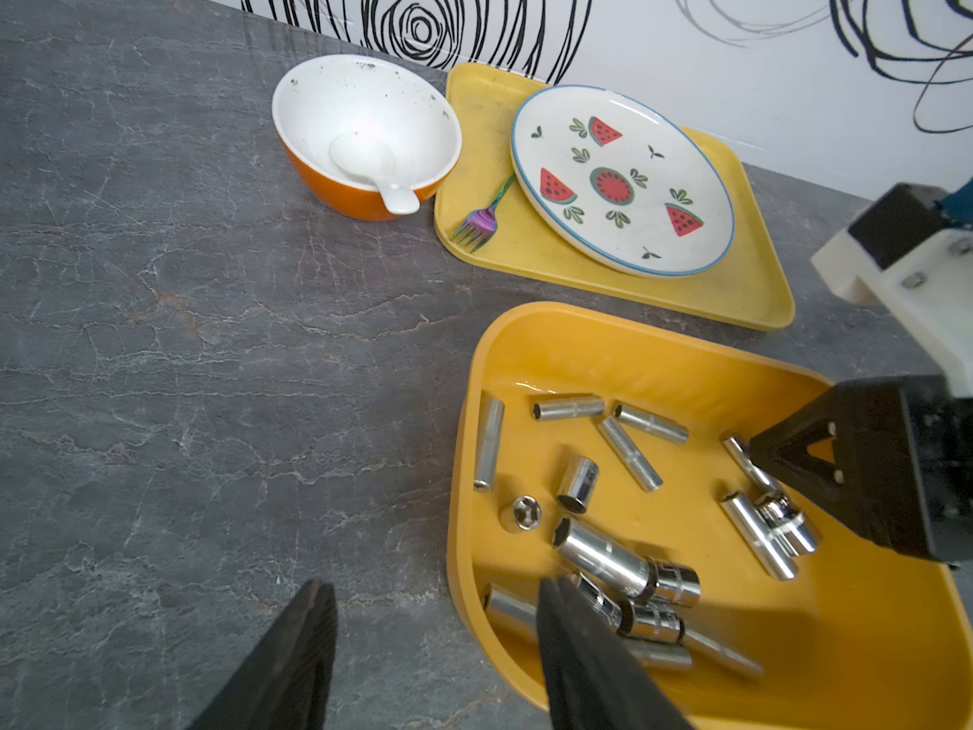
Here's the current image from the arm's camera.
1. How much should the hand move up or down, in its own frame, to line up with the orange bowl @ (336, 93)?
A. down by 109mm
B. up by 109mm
B
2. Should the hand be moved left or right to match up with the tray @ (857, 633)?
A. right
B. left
A
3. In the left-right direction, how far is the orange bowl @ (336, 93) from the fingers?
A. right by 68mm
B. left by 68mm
B
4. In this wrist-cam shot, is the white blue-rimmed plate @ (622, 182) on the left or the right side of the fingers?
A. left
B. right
B
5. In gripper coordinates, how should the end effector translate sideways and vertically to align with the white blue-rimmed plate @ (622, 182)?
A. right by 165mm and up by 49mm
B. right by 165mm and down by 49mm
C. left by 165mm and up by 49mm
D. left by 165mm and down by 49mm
A
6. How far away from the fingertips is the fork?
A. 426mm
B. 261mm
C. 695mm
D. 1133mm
B
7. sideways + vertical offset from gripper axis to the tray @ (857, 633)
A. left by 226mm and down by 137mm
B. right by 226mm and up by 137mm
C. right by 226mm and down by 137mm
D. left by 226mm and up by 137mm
C
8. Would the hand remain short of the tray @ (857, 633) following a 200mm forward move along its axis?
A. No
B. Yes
A
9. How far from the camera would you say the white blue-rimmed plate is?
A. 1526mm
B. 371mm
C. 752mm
B
